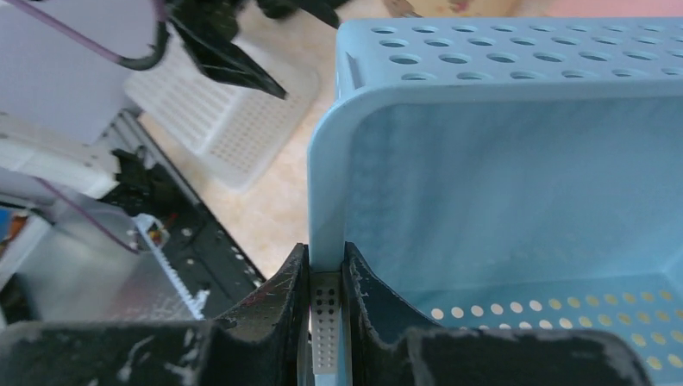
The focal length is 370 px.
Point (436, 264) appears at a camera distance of 0.24 meters.
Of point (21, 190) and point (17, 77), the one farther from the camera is point (21, 190).
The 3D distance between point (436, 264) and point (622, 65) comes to 0.15 meters.
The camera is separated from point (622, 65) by 0.11 meters.
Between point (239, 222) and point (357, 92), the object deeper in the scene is point (239, 222).
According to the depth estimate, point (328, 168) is 0.11 meters from the camera.
